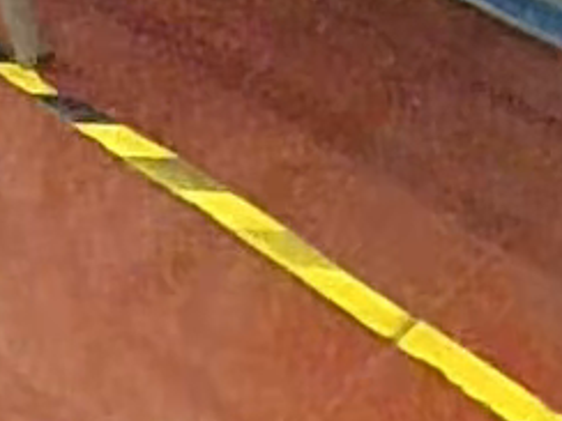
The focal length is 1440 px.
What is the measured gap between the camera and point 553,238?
5.221 feet

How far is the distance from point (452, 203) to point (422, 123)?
98mm

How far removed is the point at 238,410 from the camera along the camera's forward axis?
135.3 centimetres

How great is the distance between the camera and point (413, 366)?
1.340m

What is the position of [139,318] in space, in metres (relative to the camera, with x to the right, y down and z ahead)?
(-0.138, 0.106, 1.453)

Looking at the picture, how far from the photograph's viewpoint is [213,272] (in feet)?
4.814

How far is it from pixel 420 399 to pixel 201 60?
1.749 feet

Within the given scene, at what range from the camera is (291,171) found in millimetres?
1687

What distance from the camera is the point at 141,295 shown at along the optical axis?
1.495m

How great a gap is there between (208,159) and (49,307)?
0.997 ft

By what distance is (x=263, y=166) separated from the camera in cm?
169.0

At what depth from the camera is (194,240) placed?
4.932ft

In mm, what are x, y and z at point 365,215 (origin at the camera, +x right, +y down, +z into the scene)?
(98, 5, 1677)

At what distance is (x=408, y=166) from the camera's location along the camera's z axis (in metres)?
1.650

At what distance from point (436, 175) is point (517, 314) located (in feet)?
0.598

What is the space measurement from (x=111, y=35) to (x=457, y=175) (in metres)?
0.428

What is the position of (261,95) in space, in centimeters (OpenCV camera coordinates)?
(-2.3, -13.4, 167.5)

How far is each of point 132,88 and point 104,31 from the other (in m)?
0.073
